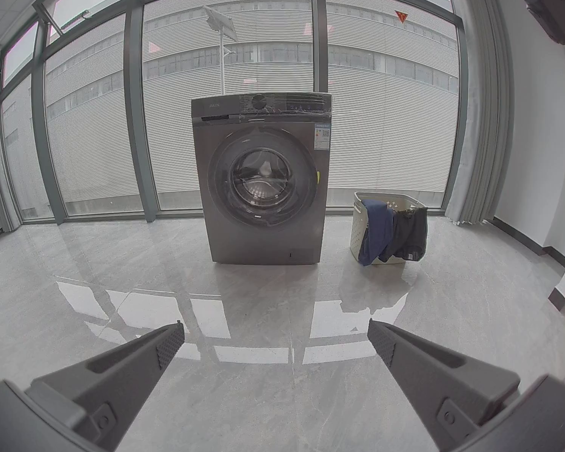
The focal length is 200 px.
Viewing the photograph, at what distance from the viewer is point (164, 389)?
17.47 inches

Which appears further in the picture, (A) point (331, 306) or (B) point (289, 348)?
(A) point (331, 306)

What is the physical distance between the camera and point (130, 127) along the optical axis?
121.4 cm

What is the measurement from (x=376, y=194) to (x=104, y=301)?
1.621 m

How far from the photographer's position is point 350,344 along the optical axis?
2.070 ft

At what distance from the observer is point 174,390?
1.476ft

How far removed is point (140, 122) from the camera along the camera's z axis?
1.277 meters

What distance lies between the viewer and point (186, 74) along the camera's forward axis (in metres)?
1.203

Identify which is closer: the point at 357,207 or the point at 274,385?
the point at 274,385

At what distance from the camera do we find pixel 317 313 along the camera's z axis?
30.21 inches

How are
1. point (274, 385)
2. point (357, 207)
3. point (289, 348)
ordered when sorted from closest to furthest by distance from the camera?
point (274, 385)
point (289, 348)
point (357, 207)

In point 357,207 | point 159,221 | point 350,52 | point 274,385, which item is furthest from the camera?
point 159,221

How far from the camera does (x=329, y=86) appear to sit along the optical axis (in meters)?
1.330

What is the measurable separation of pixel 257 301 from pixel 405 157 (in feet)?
5.724

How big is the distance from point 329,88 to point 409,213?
3.733ft

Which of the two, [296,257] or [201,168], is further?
[296,257]

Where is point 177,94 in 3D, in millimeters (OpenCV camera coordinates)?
(-830, -1058, 1269)

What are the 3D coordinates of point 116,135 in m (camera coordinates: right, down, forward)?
(-1.485, -0.822, 1.330)

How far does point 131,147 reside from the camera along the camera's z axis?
1285 millimetres

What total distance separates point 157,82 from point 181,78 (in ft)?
0.737

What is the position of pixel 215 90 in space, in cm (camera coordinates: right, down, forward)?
(-50.5, -104.7, 128.5)

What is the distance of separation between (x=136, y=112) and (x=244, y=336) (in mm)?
1776

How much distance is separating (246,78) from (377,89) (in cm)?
105.5
